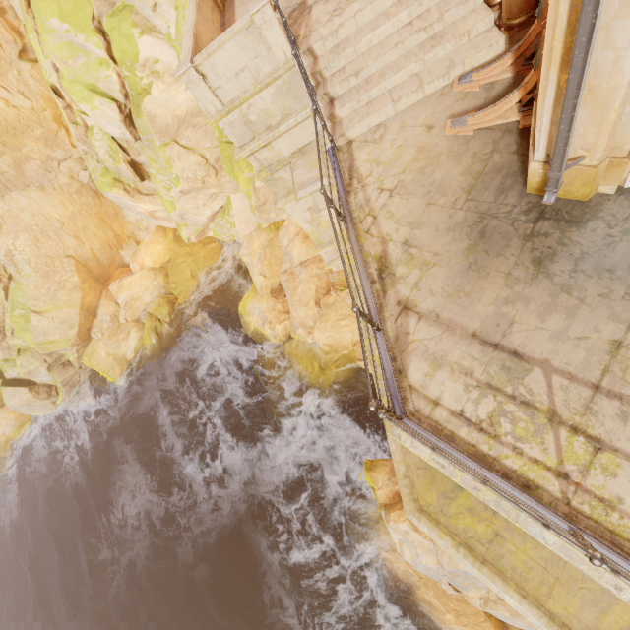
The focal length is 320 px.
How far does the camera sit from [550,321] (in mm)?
3885

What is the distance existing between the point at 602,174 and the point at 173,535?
20443 millimetres

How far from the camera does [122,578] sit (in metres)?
16.3

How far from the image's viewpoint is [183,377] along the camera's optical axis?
19.5 m

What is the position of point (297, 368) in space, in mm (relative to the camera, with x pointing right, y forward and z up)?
(-804, 14703, -2504)

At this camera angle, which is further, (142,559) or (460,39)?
(142,559)

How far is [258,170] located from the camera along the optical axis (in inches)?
372

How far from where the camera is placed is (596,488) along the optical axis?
3186 millimetres

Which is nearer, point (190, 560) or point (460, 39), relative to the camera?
point (460, 39)

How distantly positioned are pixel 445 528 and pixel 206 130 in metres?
17.4

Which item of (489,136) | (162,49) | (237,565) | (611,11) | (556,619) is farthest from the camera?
(237,565)

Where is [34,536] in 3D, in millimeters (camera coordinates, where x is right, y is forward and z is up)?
(-18448, 20750, -14622)

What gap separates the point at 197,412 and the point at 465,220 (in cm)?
1740

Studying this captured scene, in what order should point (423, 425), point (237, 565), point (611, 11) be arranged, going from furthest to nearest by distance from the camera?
point (237, 565)
point (423, 425)
point (611, 11)

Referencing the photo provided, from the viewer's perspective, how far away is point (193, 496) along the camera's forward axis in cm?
1606

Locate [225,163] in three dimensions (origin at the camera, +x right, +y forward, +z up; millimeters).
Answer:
(-4342, 15352, 7364)

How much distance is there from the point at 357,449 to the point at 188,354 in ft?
40.8

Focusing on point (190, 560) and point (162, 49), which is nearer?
point (162, 49)

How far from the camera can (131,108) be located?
1378 centimetres

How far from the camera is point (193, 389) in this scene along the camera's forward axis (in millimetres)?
18781

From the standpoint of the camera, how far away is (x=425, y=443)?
3123 millimetres

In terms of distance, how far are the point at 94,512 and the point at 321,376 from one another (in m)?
17.2

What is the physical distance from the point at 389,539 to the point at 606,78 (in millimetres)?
12527
